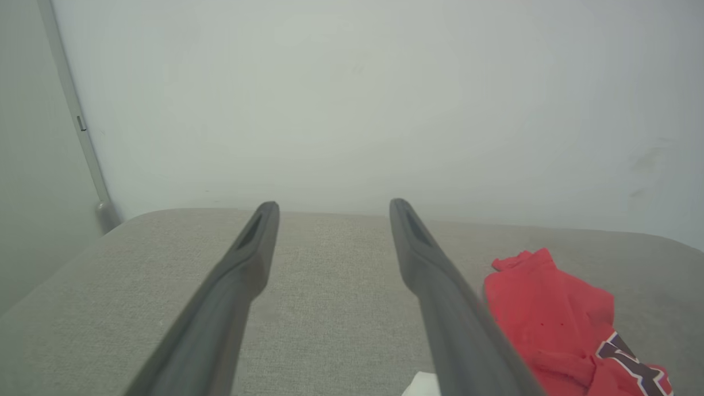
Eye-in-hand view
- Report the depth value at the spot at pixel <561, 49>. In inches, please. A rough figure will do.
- 23 inches.
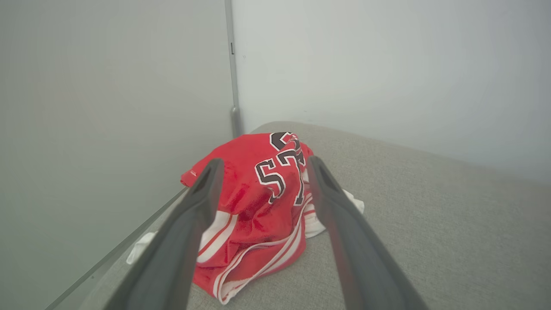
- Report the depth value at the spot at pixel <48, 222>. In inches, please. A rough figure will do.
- 15 inches.
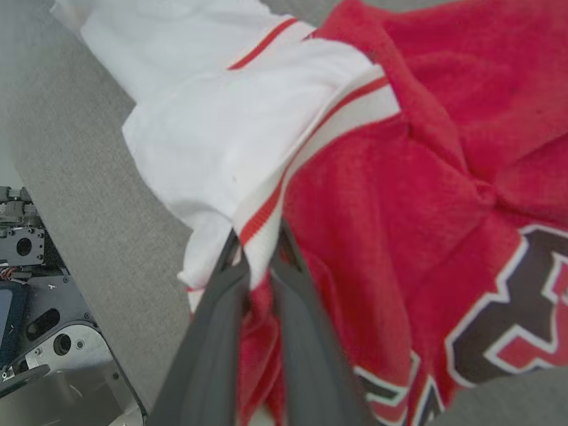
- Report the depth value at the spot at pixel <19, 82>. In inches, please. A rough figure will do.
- 7 inches.
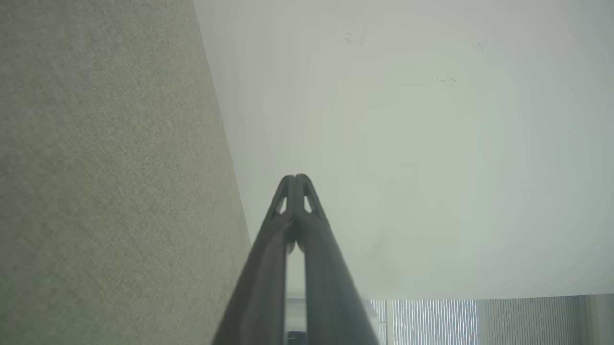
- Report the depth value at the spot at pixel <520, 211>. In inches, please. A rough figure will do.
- 31 inches.
